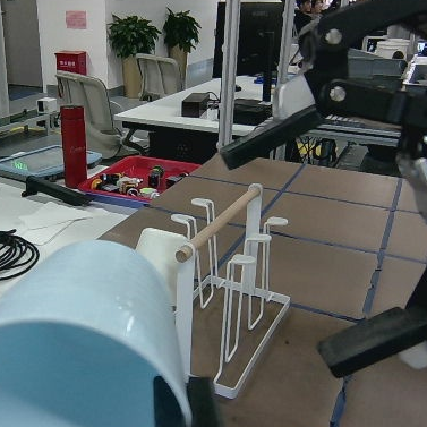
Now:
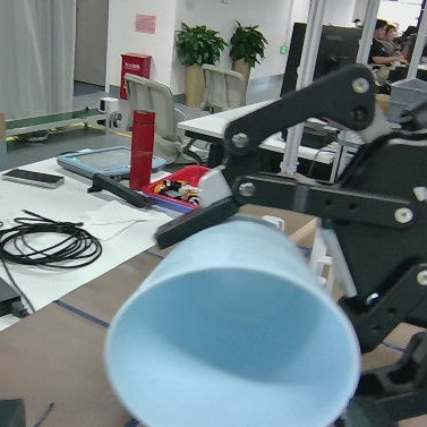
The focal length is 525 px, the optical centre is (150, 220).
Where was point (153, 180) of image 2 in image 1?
[89, 176]
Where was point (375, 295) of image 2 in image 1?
moved
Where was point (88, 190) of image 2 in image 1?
[23, 194]
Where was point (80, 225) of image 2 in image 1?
[14, 232]
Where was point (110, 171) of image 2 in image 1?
[44, 172]
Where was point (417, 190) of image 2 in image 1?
moved
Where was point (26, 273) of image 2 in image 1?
out of view
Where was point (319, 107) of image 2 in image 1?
moved
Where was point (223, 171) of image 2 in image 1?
moved
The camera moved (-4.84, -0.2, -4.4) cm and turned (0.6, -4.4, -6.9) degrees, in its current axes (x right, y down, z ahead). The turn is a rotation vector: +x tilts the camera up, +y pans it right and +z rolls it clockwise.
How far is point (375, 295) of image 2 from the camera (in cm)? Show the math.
Same point in image 1: it moved, so can't triangulate
Estimated depth ≈ 20.7 cm
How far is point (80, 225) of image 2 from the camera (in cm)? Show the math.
Same point in image 1: (14, 232)
Lens distortion: small
Without the rotation = (14, 232) rotated by (-0.6, 4.4, 6.9) degrees = (55, 223)
Parallax in x = 55 − 80 = -25 px
Pixels from centre = 55 − 150 = -95 px
Depth = (focal length × move right − pixels from centre × move ahead) / parallax = (525 × (-4.84) − (-95) × (-4.4)) / (-25) = (-2541 − 418) / (-25) = -2959 / (-25) = 118.4 cm
